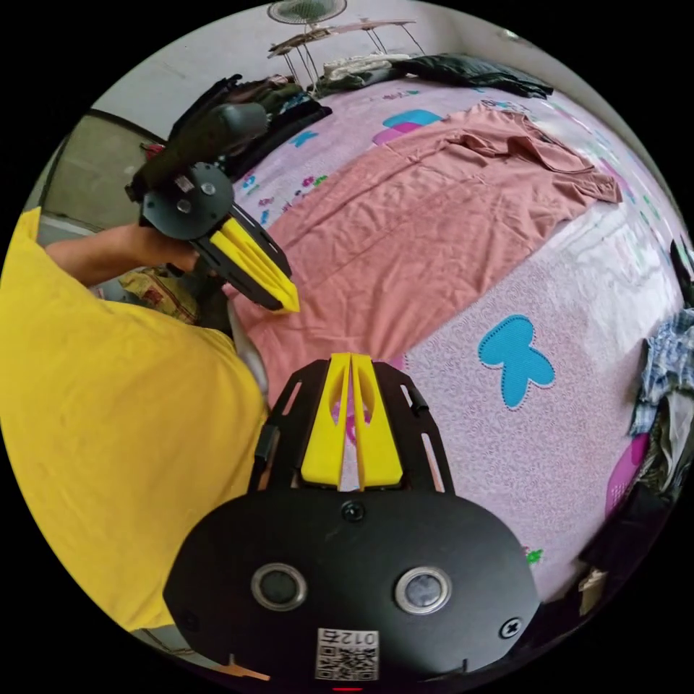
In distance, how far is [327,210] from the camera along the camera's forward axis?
0.745 feet

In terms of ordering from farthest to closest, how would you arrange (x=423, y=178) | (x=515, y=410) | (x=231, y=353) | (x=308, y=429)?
(x=231, y=353) → (x=423, y=178) → (x=515, y=410) → (x=308, y=429)

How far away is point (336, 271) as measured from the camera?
8.15 inches

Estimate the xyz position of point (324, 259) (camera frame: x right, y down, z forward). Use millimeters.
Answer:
(-26, -106, 213)

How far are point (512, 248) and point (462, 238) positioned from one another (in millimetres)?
55

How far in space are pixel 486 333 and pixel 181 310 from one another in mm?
1775

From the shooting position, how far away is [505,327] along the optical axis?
0.482ft

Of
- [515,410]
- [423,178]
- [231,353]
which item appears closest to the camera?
[515,410]

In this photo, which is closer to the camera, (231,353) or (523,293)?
(523,293)

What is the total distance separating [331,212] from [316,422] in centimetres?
25.6

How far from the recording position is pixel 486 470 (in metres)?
0.14

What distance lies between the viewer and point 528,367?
138mm

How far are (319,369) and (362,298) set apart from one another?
0.385 feet

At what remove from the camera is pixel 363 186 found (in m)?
0.21

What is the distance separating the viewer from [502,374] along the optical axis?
0.15 m

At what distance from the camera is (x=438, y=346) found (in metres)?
0.17

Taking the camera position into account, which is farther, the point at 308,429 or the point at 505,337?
the point at 505,337

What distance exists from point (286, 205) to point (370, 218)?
0.18 meters

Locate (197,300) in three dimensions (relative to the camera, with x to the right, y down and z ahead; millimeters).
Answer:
(-1305, -466, 1453)

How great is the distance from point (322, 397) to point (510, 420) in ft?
0.56

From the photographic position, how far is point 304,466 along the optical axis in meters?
0.06

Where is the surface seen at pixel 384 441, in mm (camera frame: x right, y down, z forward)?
(14, 32, 69)
